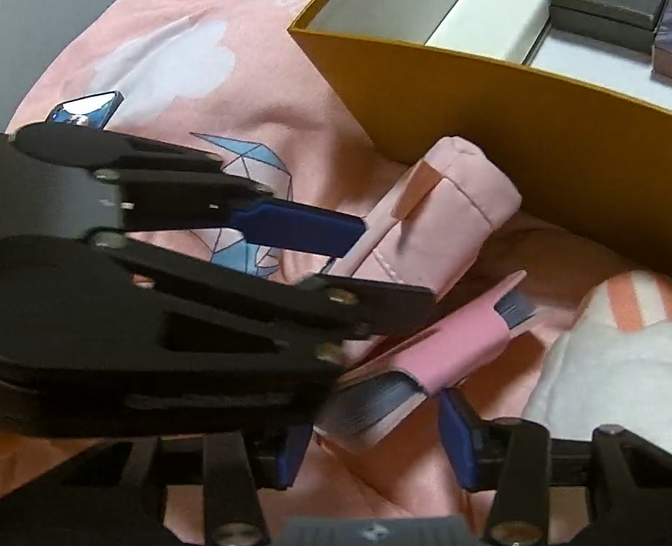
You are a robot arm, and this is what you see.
[INFO] depth to pixel (183,188): 0.143 m
[INFO] pixel (135,208) z-depth: 0.134 m
[INFO] lens-to-pixel (337,494) distance: 0.186 m
[INFO] d_depth(pixel (421,354), pixel (14,257)): 0.087 m
[INFO] pixel (177,307) camera distance: 0.087 m
